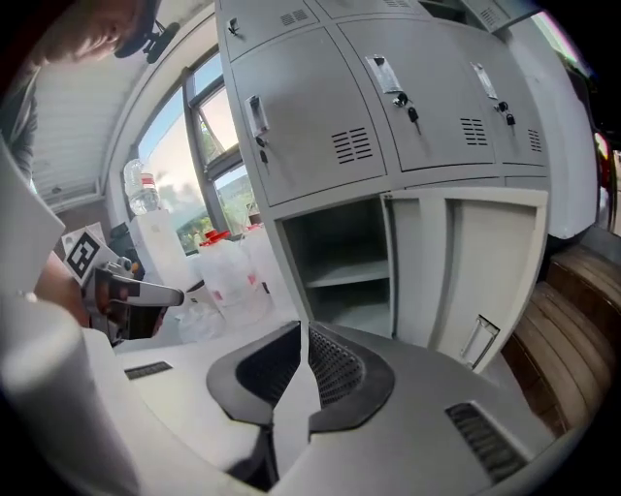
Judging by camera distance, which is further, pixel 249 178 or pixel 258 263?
pixel 258 263

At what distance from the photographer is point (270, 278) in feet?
1.970

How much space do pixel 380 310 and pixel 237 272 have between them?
0.658 m

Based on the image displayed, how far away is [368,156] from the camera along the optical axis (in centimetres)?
24.0

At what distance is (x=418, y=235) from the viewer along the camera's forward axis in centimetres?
20.2

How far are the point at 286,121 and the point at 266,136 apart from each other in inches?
2.12

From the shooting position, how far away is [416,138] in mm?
201

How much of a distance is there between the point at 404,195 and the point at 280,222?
267mm

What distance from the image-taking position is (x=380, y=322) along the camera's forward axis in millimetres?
450

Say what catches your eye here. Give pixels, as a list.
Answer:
- open door (485,271)

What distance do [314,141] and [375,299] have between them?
22.64 inches

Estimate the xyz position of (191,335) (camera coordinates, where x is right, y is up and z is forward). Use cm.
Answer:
(-64.8, -48.3, 61.2)

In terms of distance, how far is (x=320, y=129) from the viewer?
0.788 feet

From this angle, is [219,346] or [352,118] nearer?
[352,118]

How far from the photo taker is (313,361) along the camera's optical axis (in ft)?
0.310

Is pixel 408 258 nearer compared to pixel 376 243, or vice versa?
pixel 408 258

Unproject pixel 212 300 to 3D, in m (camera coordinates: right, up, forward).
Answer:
(-0.616, -0.333, 0.808)

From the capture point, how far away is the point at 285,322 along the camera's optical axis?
664 mm
